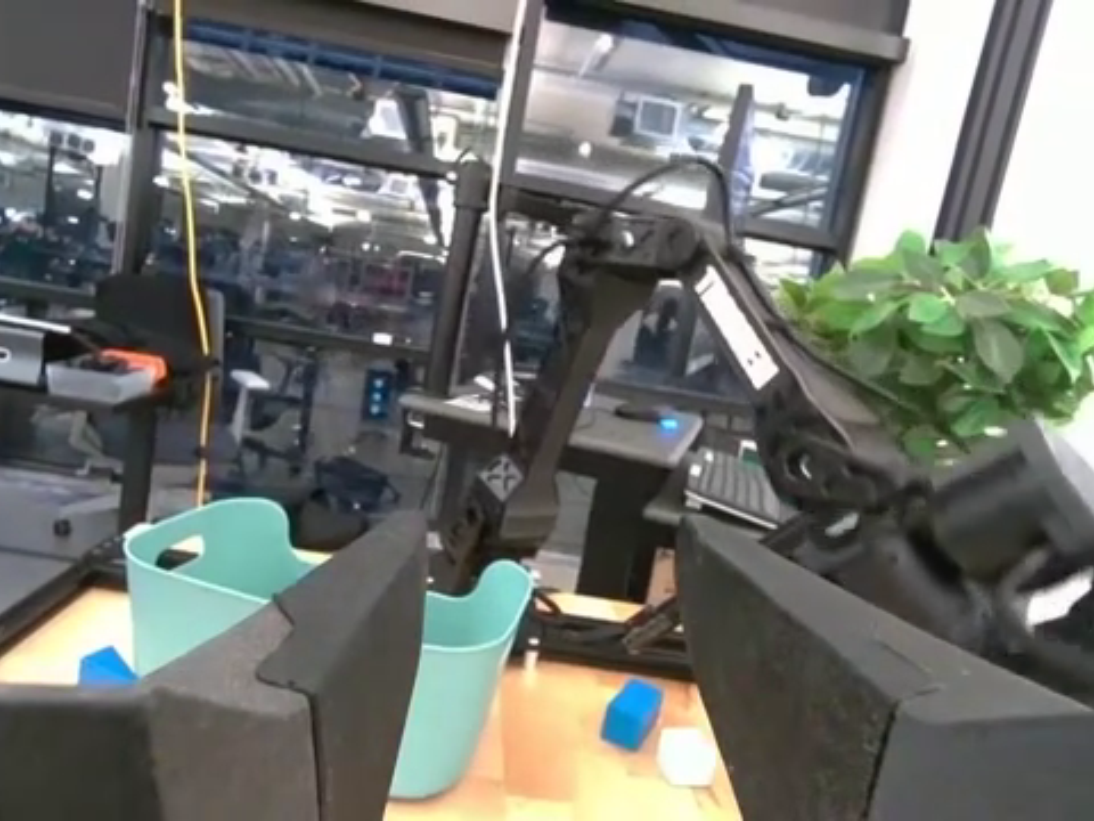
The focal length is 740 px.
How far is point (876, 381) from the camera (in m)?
0.492
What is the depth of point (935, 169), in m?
2.698
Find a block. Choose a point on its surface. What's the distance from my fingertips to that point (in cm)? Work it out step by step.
Where the fingertips would meet: pixel (553, 546), depth ≈ 11.0 cm
Block: pixel (632, 710), depth ≈ 58.3 cm
Ahead = object depth − fingertip depth = 58.3 − 11.0 = 47.3 cm
Right of the fingertips ≈ 10.6 cm
Down from the fingertips ≈ 21.3 cm
Distance = √(ahead² + right² + down²) = √(47.3² + 10.6² + 21.3²) = 52.9 cm
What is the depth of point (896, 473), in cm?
39.4
